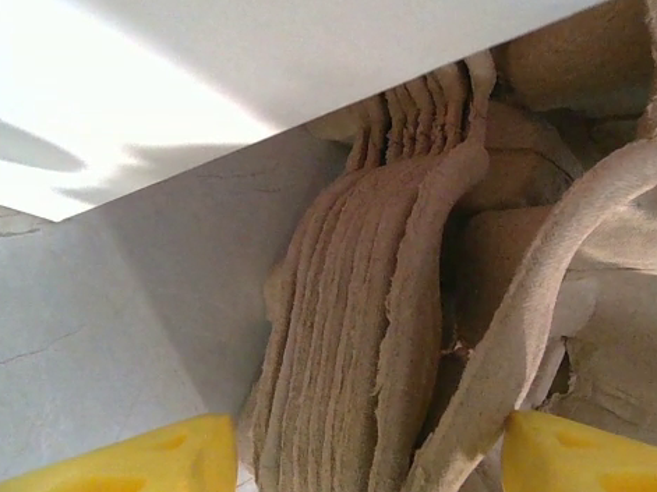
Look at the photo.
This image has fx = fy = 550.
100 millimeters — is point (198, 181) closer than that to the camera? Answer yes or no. no
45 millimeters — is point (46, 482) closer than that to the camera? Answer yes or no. no
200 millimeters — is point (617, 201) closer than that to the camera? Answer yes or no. yes
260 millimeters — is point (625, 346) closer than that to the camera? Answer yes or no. yes
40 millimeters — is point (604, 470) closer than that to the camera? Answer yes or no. no
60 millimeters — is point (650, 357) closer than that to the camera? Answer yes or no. no
